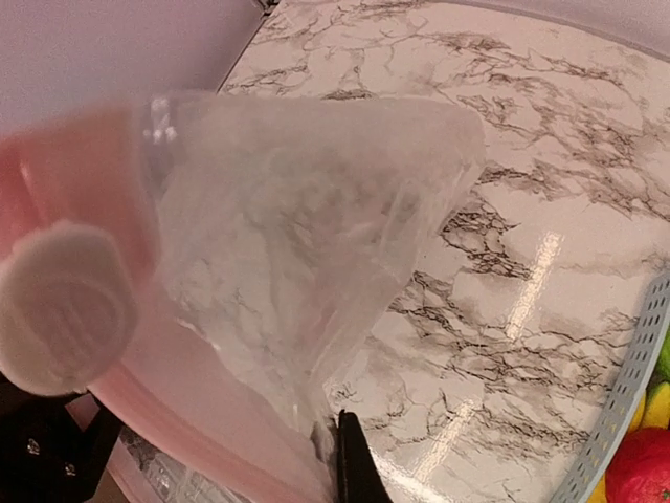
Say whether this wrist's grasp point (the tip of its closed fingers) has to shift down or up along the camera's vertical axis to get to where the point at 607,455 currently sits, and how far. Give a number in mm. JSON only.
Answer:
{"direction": "down", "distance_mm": 90}

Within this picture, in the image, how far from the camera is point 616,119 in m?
0.280

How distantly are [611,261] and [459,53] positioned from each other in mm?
296

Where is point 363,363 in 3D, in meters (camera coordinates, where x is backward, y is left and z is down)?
(-0.350, -0.038, 0.115)

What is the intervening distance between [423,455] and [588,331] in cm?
19.3

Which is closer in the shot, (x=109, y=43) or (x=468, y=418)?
(x=468, y=418)

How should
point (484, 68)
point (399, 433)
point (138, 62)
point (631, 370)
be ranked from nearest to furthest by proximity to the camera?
point (631, 370) → point (399, 433) → point (484, 68) → point (138, 62)

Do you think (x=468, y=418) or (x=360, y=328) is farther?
(x=360, y=328)

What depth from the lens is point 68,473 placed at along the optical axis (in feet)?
0.334

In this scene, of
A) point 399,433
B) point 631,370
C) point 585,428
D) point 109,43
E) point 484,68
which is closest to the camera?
point 631,370

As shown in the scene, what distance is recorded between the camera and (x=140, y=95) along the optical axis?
1.745 feet

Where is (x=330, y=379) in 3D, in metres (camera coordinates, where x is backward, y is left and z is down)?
(-0.362, -0.004, 0.137)

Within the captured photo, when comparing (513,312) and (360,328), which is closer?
(513,312)

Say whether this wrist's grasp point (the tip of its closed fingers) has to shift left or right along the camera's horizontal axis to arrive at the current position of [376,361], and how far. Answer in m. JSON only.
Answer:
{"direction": "right", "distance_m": 0.049}

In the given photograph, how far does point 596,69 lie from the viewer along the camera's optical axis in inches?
11.71

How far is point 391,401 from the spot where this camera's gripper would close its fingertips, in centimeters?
26.2

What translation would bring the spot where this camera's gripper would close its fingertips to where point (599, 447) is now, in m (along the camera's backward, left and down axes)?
(-0.100, -0.210, 0.102)

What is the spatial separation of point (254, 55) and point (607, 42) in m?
0.537

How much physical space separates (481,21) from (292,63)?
284 mm

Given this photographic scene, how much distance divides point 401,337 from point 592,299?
189 millimetres

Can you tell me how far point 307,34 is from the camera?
509mm

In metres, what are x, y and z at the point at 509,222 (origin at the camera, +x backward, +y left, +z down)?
(-0.317, -0.176, -0.025)

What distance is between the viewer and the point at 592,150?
289mm

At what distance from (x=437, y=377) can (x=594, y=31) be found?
1.480ft

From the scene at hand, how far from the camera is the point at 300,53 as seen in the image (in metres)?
0.501

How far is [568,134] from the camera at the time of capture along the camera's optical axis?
304 mm

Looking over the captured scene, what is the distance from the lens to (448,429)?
0.975ft
